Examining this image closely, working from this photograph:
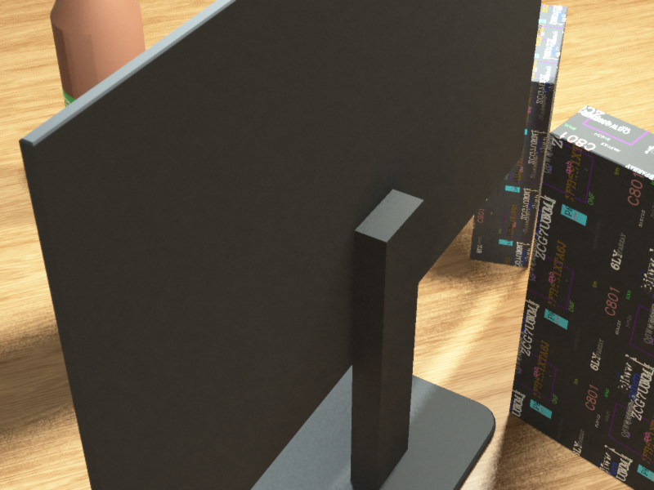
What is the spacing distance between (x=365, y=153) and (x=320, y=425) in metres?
0.33

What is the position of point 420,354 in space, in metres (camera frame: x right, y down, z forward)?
(0.089, 0.104, 1.098)

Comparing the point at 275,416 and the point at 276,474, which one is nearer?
the point at 275,416

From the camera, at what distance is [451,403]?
103.6cm

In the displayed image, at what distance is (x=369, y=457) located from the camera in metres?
0.94

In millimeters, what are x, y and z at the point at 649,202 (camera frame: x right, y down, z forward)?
(227, -30, 815)

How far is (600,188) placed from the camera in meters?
0.84

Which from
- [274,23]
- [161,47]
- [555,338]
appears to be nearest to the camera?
[161,47]

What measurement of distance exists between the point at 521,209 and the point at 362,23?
0.49 metres

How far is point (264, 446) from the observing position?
2.588 ft

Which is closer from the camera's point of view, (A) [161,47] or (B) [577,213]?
(A) [161,47]

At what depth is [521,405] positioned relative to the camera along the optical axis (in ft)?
3.36

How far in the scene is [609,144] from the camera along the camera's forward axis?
0.83m

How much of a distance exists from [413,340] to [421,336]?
21.0 centimetres

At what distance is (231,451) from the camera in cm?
74.5

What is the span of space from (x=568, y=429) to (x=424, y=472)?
0.13m

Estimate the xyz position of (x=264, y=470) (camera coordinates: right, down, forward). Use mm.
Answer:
(-43, 157, 803)

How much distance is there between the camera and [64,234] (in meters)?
0.51

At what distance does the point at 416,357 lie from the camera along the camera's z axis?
1095 millimetres

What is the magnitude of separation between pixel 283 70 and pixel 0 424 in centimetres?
54.1

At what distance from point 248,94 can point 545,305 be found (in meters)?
0.41

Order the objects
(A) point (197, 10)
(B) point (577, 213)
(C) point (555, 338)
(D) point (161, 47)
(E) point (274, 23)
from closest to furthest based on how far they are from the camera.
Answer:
(D) point (161, 47), (E) point (274, 23), (B) point (577, 213), (C) point (555, 338), (A) point (197, 10)

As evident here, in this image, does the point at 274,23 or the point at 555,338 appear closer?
the point at 274,23
